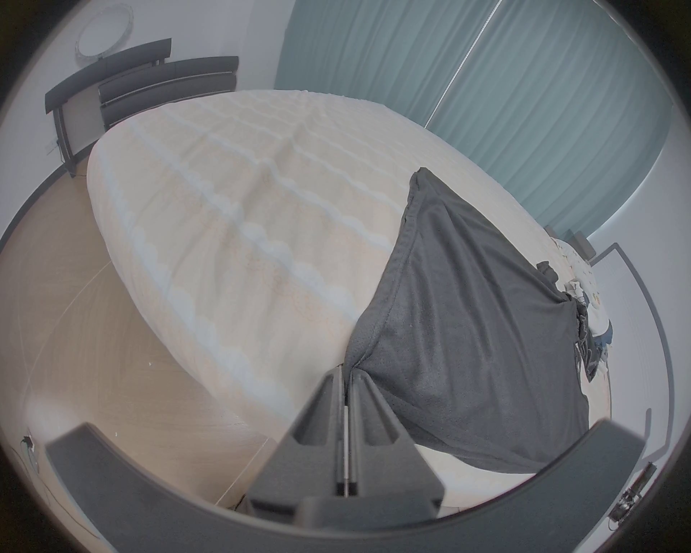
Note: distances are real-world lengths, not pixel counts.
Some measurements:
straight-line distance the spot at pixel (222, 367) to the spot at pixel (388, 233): 18.6 centimeters
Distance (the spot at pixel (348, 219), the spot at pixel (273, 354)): 14.0 centimeters
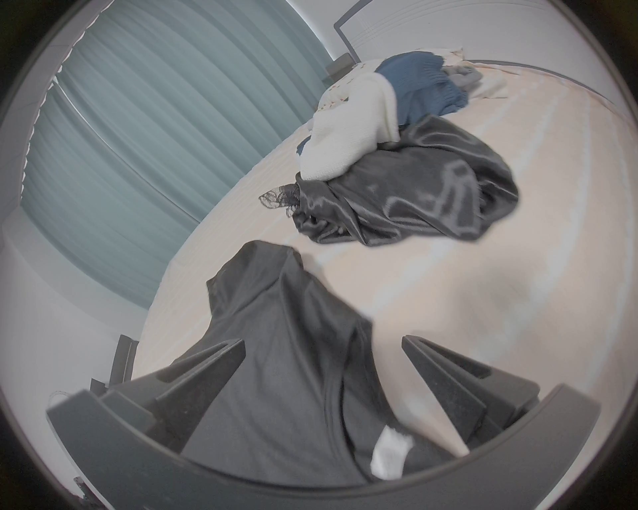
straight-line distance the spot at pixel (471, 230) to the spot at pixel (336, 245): 12.7 centimeters
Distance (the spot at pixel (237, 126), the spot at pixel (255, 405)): 149.9 centimeters
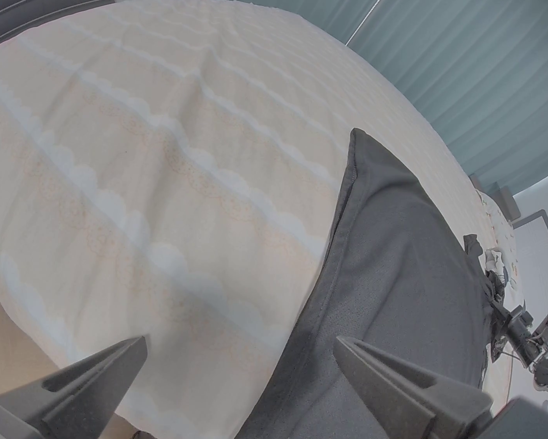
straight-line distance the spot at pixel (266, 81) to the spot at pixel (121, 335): 31.3 centimeters
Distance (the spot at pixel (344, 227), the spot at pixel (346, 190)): 5.1 centimeters
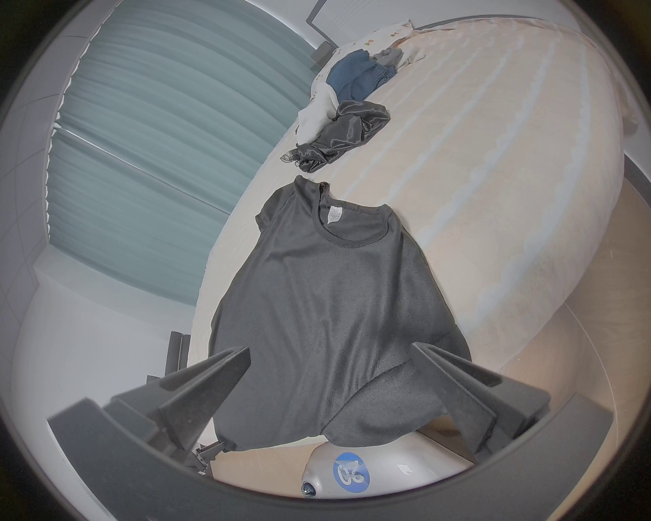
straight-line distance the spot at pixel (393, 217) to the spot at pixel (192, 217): 199.7 centimeters
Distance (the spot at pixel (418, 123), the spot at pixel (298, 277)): 30.1 centimeters
